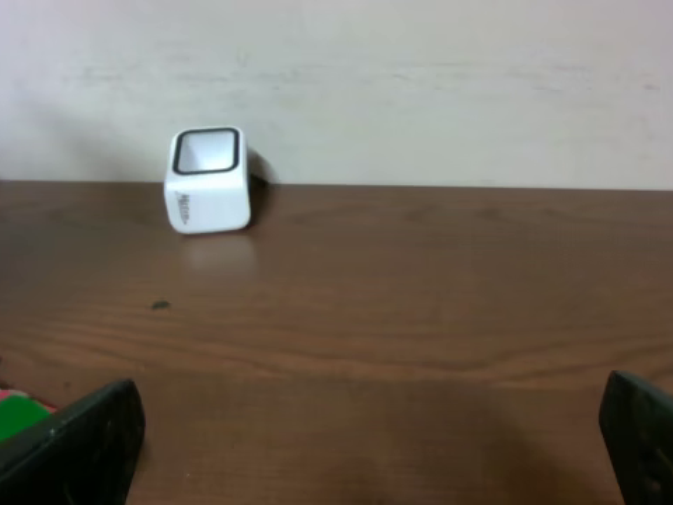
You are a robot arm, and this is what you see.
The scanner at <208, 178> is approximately 8.9cm in width.
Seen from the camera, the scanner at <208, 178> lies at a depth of 48.6cm.
